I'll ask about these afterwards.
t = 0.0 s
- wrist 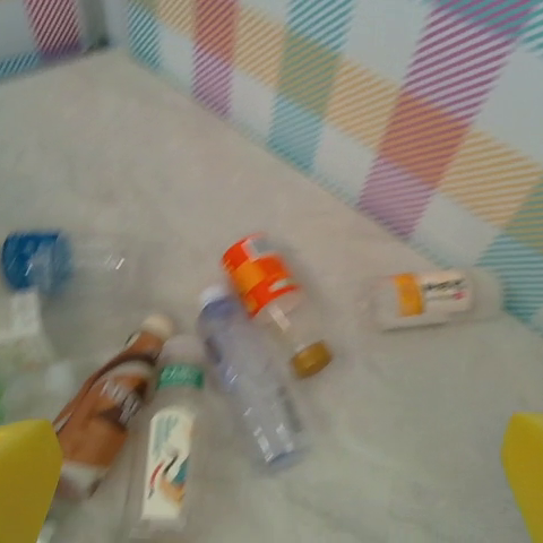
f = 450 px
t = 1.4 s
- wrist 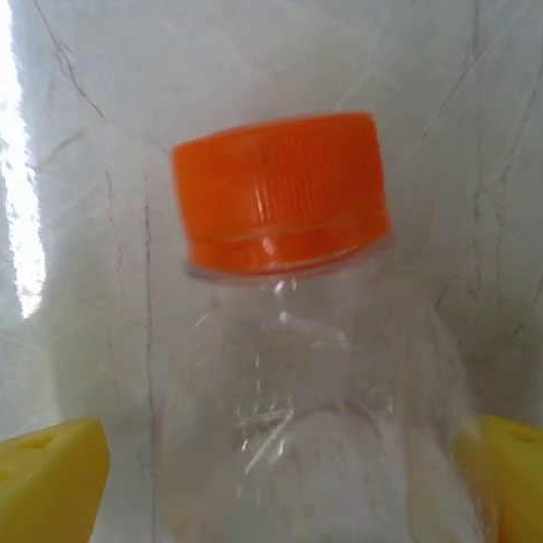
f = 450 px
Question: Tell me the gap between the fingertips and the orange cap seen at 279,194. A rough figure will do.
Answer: 52 mm

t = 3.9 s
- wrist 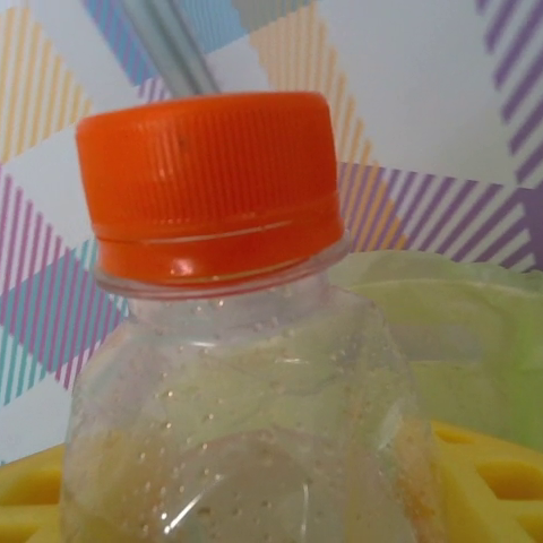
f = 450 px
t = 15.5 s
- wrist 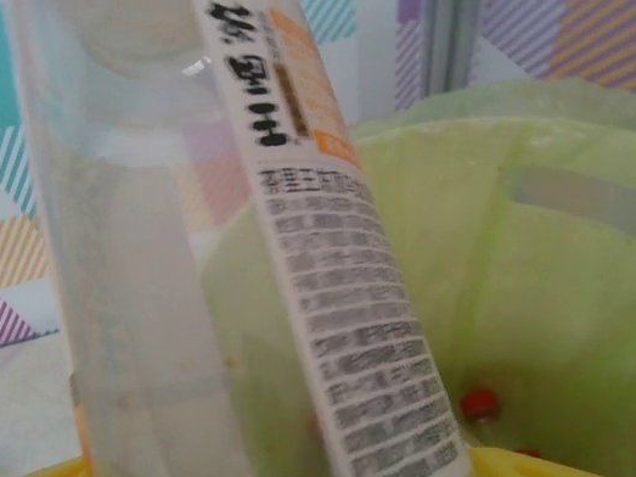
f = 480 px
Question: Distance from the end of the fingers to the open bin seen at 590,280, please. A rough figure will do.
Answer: 261 mm

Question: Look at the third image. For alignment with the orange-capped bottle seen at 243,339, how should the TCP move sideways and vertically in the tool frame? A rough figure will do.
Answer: 6 mm to the left, then 32 mm up

